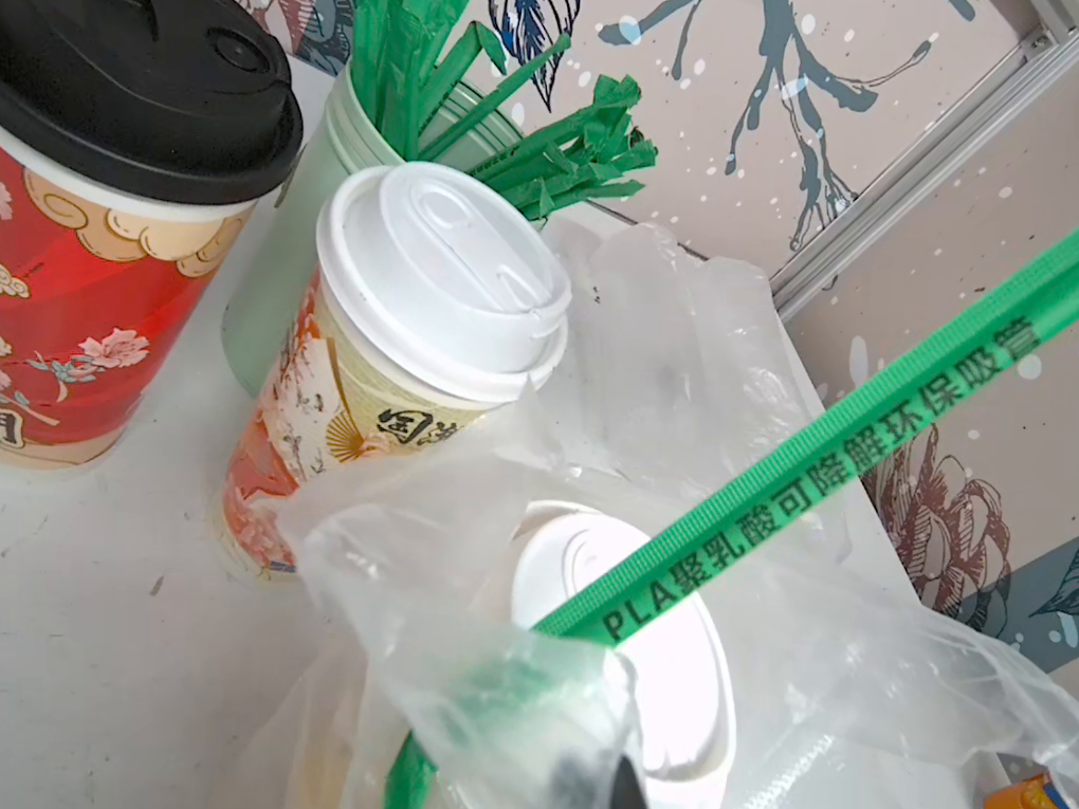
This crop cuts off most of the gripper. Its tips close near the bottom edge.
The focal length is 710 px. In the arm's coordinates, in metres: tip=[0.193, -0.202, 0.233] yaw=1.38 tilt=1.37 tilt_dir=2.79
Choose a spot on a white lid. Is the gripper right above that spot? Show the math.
White lid: pixel (446, 280)
Going straight down, the gripper lands: below the picture
Gap right in the picture ≈ -0.021 m
Gap up in the picture ≈ 0.141 m
Picture right, in the arm's axes = (cos(yaw), sin(yaw)) = (cos(1.38), sin(1.38)) = (0.190, 0.982)
Picture up, in the arm's axes = (-sin(yaw), cos(yaw)) = (-0.982, 0.190)
Move = gap right × picture right + gap up × picture up = -0.021 × (0.190, 0.982) + 0.141 × (-0.982, 0.190) = (-0.142, 0.006) m
New position = tip + move = (0.193, -0.202) + (-0.142, 0.006) = (0.051, -0.196) m
Distance to move = √((-0.142)² + 0.006²) = 0.142 m
Lined up (within 0.02 m)? 0.142 ≥ 0.02, so no
